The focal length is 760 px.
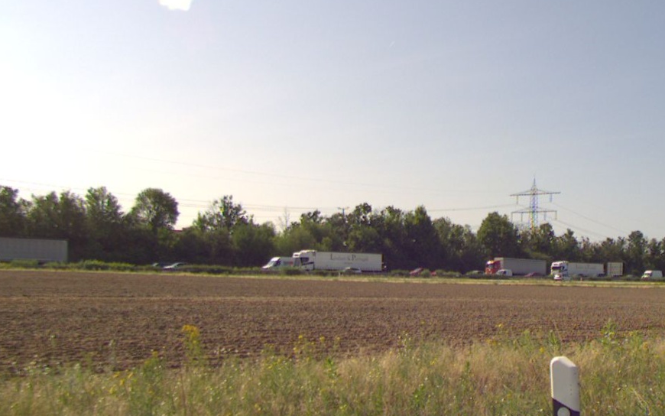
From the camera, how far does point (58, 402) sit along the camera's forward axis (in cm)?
543

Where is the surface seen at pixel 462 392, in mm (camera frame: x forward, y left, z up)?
(6893, -1216, -1655)

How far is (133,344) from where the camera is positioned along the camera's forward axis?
11.4 m

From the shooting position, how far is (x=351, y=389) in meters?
6.95

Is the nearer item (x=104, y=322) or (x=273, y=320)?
(x=104, y=322)

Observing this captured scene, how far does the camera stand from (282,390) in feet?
20.8

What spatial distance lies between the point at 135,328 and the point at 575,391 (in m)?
8.29

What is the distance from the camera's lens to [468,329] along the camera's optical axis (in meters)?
15.0

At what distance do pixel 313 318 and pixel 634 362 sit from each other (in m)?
9.17

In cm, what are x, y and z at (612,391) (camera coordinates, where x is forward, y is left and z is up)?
(768, -298, -186)

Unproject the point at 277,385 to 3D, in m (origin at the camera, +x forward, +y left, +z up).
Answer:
(6.32, 0.45, -1.42)

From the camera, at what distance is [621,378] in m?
8.20

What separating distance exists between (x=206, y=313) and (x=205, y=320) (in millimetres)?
1482

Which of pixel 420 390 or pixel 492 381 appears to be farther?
pixel 492 381

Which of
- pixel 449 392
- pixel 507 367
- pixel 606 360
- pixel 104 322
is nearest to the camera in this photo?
pixel 449 392

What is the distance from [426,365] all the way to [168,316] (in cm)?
984

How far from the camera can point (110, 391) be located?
18.6ft

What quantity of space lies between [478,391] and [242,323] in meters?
8.33

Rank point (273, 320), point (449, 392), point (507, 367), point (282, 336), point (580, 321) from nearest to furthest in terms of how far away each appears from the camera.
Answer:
point (449, 392)
point (507, 367)
point (282, 336)
point (273, 320)
point (580, 321)

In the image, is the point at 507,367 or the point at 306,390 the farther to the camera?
the point at 507,367

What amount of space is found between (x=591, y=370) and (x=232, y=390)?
411 centimetres

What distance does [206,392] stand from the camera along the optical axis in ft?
20.3

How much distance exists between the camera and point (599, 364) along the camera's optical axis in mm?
8186
